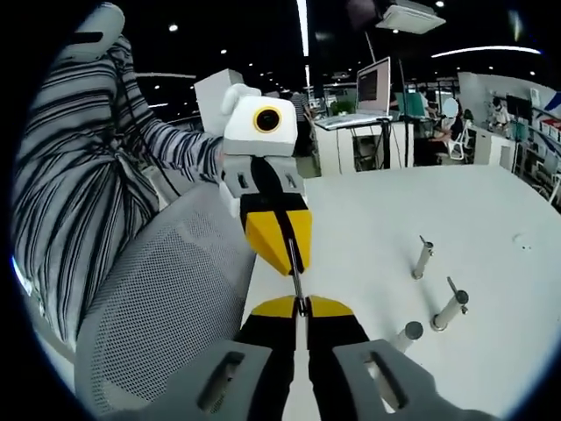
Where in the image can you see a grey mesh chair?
[167, 307]

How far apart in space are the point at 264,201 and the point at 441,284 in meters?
0.273

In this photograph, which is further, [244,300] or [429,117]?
[429,117]

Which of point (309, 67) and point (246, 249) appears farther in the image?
point (309, 67)

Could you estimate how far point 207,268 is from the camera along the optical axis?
0.854 feet

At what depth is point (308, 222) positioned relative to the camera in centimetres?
14.1

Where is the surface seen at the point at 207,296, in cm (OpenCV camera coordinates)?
(-12.5, 12.0, 23.6)

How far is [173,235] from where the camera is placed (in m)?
0.237

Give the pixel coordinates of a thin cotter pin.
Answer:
(297, 286)

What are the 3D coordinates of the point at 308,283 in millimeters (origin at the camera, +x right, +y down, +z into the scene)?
(24, 103, 264)

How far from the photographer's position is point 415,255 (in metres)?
0.255

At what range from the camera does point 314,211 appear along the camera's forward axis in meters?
0.431

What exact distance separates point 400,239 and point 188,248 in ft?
1.172

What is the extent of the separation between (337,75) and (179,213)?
516.6cm

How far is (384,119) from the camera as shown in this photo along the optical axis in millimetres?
526

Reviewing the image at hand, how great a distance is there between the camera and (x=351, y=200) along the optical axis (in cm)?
44.4

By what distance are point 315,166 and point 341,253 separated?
284.5cm

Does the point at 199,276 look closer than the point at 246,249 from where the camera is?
Yes

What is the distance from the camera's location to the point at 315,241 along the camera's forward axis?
0.342m
